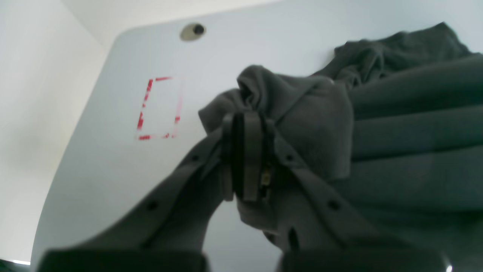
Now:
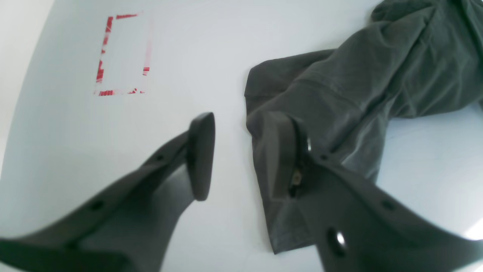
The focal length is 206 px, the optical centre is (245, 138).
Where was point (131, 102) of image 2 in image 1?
[164, 146]
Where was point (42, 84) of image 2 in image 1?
[93, 131]
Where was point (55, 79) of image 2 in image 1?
[103, 127]
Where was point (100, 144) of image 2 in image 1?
[137, 180]
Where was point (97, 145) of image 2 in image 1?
[134, 181]
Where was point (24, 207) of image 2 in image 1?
[68, 234]
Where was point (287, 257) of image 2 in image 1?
out of view
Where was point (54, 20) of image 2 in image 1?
[106, 80]
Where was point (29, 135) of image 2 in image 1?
[79, 172]
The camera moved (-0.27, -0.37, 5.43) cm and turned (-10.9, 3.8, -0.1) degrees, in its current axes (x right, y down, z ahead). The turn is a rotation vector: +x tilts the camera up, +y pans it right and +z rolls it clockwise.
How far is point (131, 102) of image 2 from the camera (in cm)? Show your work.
Match in image 1: (164, 146)
Lens distortion: small
With the camera's turn undone = (164, 146) rotated by (10.9, -3.8, 0.1) degrees = (147, 106)
Parallax in x = 147 - 131 = 16 px
Pixels from centre = 147 - 245 = -98 px
Depth = (focal length * move right - pixels from centre * move ahead) / parallax = (206 * (-0.27) - (-98) * 5.43) / 16 = (-55.62 - (-532.14)) / 16 = 476.52 / 16 = 29.8 cm
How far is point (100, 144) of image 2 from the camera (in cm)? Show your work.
Match in image 1: (137, 180)
Lens distortion: small
With the camera's turn undone = (137, 180) rotated by (10.9, -3.8, 0.1) degrees = (121, 141)
Parallax in x = 121 - 100 = 21 px
Pixels from centre = 121 - 245 = -124 px
Depth = (focal length * move right - pixels from centre * move ahead) / parallax = (206 * (-0.27) - (-124) * 5.43) / 21 = (-55.62 - (-673.32)) / 21 = 617.7 / 21 = 29.4 cm
